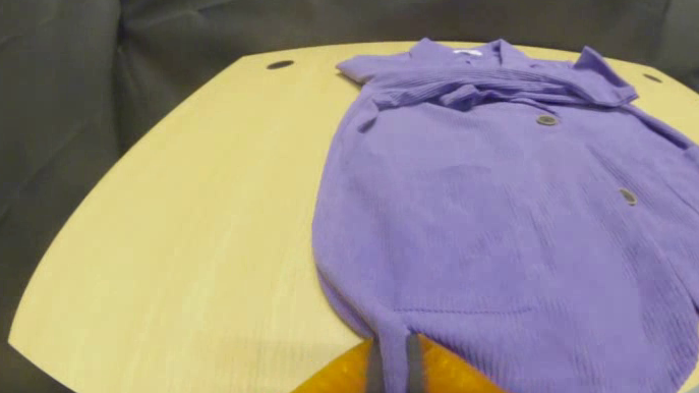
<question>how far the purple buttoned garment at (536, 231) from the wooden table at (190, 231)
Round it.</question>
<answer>Roughly 27 cm</answer>
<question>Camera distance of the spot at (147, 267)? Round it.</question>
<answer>Roughly 22 cm</answer>
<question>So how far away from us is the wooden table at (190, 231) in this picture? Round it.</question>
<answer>Roughly 25 cm</answer>
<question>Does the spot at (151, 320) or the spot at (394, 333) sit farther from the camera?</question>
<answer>The spot at (151, 320)</answer>
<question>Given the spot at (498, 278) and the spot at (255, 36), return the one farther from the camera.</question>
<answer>The spot at (255, 36)</answer>
